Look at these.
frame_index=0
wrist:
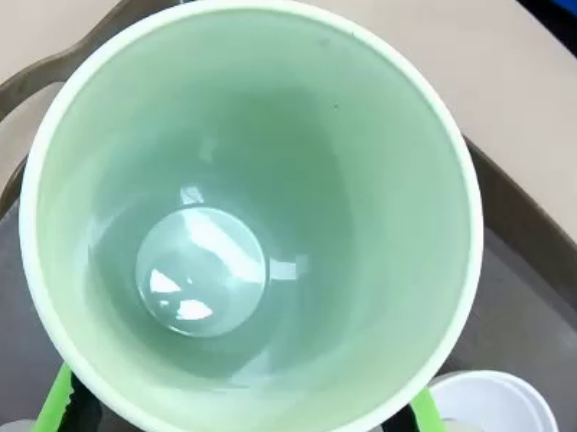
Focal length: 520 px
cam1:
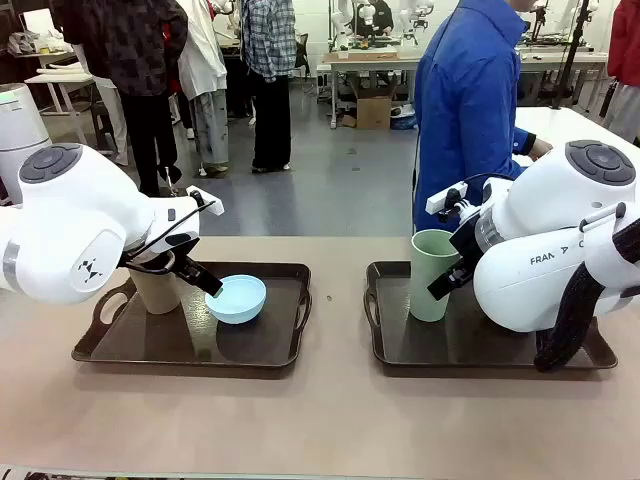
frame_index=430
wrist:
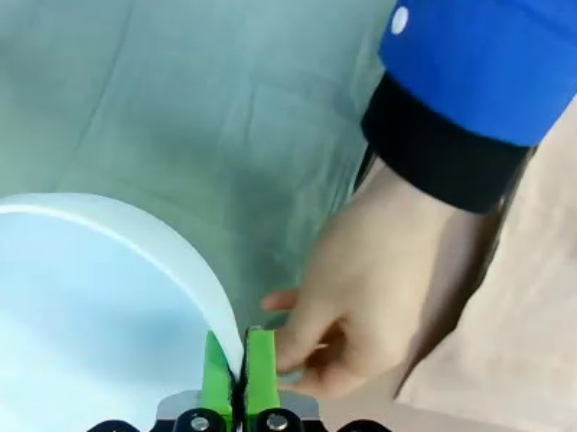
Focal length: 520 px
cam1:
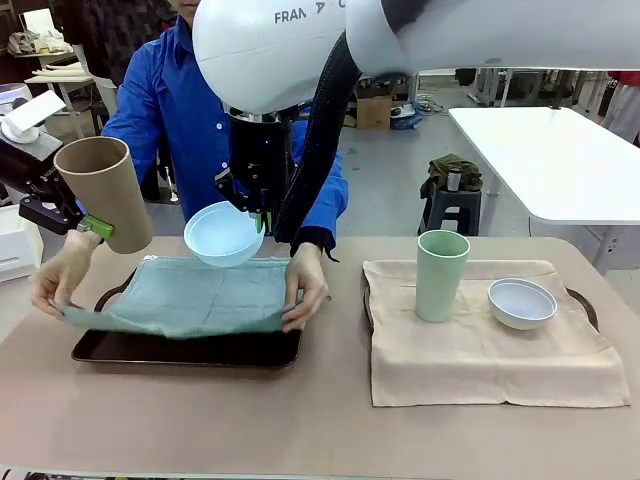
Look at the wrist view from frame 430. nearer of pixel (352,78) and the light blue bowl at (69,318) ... light blue bowl at (69,318)
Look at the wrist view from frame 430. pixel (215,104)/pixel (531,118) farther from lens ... pixel (215,104)
